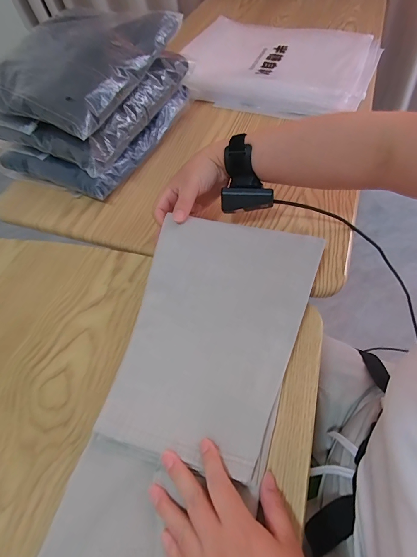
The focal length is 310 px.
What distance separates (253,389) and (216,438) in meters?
0.06

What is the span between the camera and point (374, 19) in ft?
2.63

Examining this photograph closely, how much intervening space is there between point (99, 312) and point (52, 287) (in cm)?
8.5

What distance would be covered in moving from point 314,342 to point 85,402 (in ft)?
0.87

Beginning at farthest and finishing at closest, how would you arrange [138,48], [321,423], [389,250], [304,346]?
1. [389,250]
2. [321,423]
3. [138,48]
4. [304,346]

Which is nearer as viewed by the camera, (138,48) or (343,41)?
(138,48)

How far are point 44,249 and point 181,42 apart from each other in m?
0.94

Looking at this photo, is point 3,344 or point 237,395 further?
point 3,344

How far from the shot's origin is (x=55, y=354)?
0.40 metres

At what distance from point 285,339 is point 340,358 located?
0.800 ft

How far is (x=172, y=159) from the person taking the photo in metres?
0.56

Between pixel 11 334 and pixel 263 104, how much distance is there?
58.0 cm

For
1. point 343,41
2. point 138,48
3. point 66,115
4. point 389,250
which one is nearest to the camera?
point 66,115

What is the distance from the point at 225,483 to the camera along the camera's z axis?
0.28 m

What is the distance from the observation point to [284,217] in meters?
0.45

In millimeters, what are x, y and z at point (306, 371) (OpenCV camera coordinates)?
(112, 102, 346)

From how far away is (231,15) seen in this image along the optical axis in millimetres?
953

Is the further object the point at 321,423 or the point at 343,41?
the point at 343,41

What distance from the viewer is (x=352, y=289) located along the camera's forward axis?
1126 mm

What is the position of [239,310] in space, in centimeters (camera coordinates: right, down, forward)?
(4.0, 3.6, 36.7)

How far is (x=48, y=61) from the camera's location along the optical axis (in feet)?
1.45

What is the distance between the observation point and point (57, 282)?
0.46 metres

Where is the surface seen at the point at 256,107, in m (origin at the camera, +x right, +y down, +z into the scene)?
(0.101, -0.353, 0.605)
